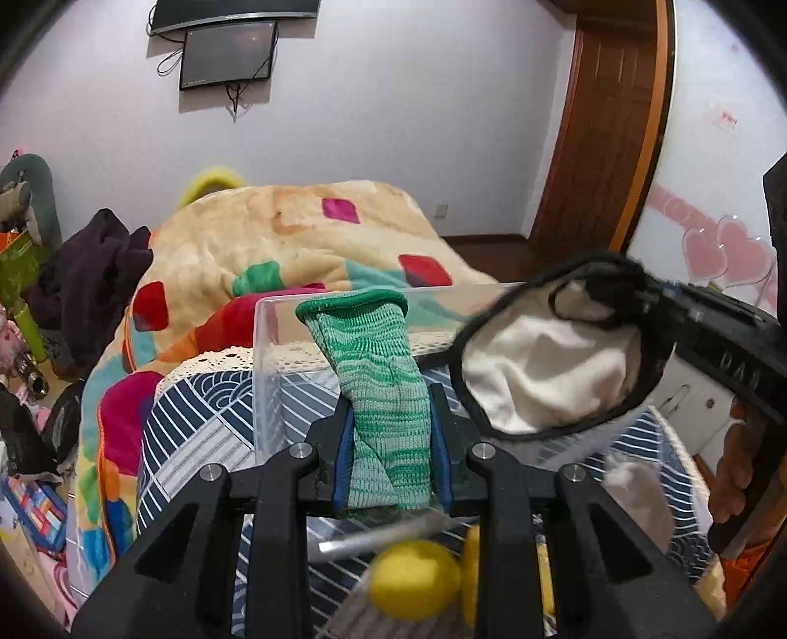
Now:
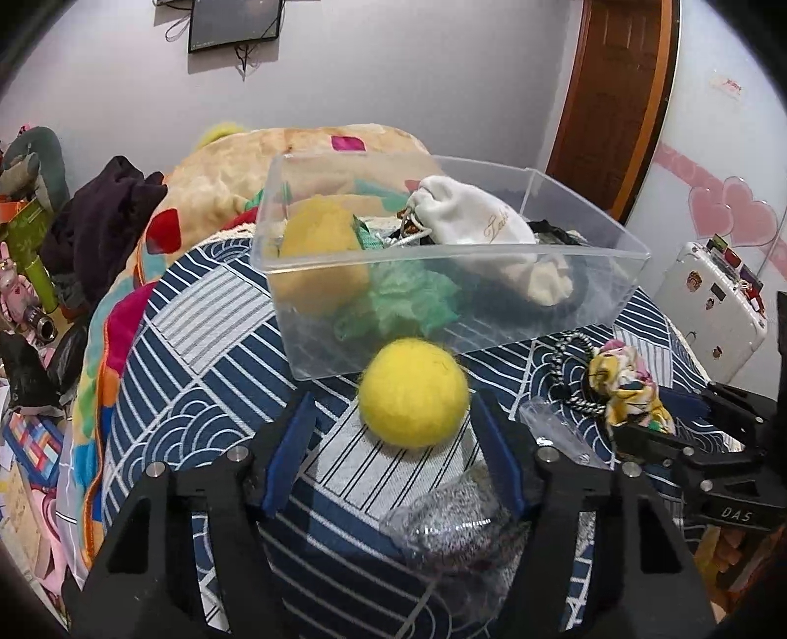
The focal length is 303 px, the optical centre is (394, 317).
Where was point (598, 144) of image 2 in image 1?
[590, 183]
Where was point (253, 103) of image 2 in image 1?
[243, 146]
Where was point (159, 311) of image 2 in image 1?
[160, 466]
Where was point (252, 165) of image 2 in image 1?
[239, 235]
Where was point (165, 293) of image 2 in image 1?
[162, 441]
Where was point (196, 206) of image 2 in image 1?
[182, 282]
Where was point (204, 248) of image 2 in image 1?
[194, 381]
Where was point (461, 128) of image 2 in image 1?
[453, 172]
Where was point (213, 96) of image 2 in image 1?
[204, 137]
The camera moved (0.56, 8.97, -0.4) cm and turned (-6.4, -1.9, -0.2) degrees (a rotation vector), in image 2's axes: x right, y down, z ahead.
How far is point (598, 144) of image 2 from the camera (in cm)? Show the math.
Same point in image 1: (590, 183)
Lens distortion: too large to triangulate
Depth by eye ≈ 137.6 cm
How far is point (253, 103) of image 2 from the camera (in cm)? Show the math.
Same point in image 1: (243, 146)
Lens distortion: too large to triangulate
Depth by eye ≈ 98.5 cm
